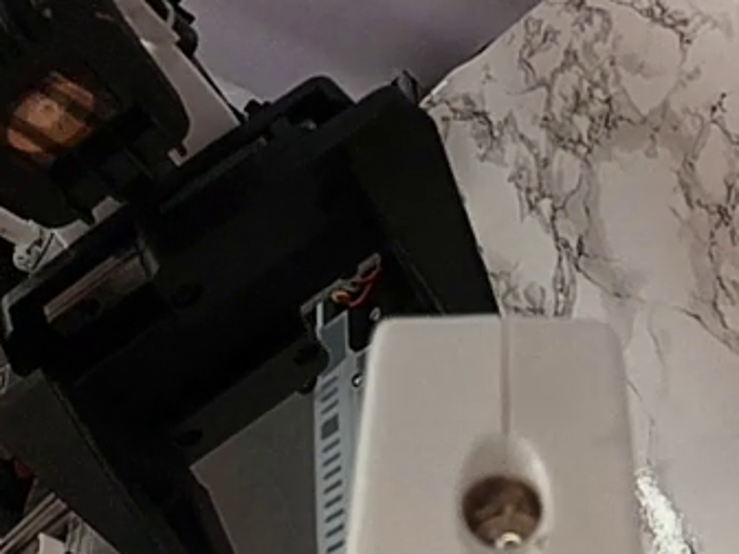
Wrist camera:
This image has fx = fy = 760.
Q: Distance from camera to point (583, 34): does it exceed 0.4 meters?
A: yes
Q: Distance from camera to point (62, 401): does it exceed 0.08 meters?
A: yes
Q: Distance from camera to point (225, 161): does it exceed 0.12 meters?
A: yes
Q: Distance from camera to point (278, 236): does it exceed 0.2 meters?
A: no
